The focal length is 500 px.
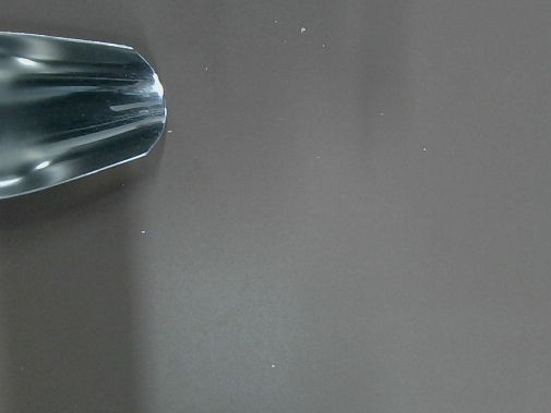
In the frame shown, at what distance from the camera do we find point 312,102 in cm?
34.4

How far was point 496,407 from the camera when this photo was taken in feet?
1.263

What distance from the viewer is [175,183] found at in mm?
346

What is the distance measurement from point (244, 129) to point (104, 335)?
0.173m

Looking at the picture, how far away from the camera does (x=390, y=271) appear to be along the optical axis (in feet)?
1.195

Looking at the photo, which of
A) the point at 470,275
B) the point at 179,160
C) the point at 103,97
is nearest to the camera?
the point at 103,97

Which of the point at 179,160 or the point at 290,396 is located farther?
the point at 290,396

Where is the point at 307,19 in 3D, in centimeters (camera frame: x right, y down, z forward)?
(2.1, -12.7, 33.5)

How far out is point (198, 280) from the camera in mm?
357

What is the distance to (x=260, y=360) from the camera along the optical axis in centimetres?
36.8

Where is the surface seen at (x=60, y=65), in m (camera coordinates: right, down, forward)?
(-0.131, -0.086, 0.311)

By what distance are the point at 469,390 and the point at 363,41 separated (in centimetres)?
27.0

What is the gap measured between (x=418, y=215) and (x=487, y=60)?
0.393 ft

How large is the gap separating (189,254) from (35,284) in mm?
104

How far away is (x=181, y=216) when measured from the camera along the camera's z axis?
35.0 centimetres

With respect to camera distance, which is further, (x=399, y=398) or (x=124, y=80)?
(x=399, y=398)

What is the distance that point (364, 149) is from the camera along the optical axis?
350mm

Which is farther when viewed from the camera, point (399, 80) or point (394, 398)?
point (394, 398)

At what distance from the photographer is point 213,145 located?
34.4 cm

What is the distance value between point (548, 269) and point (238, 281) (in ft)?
0.756

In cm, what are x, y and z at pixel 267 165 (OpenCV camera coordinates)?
(-0.5, -2.9, 34.8)

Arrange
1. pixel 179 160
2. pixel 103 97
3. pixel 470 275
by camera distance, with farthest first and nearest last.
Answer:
pixel 470 275 → pixel 179 160 → pixel 103 97

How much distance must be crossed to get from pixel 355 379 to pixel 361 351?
2.2 centimetres
